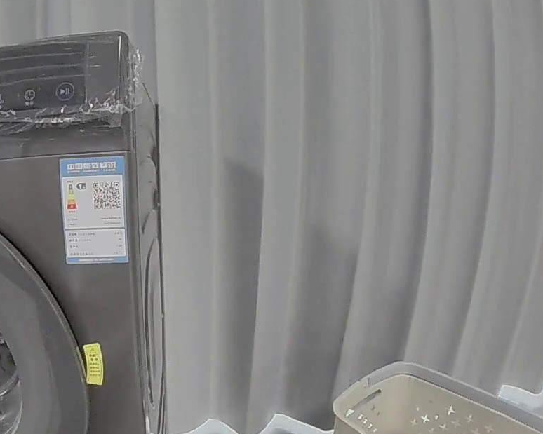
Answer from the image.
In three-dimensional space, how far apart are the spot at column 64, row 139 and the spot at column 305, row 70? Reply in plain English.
Just about 629 millimeters.
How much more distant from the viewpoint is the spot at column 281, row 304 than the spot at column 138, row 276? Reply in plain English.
The spot at column 281, row 304 is 505 millimeters farther back.
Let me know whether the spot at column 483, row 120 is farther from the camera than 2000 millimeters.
no
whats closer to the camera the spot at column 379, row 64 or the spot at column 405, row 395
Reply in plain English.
The spot at column 405, row 395 is nearer.
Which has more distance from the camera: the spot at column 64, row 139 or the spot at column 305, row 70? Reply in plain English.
Farther: the spot at column 305, row 70
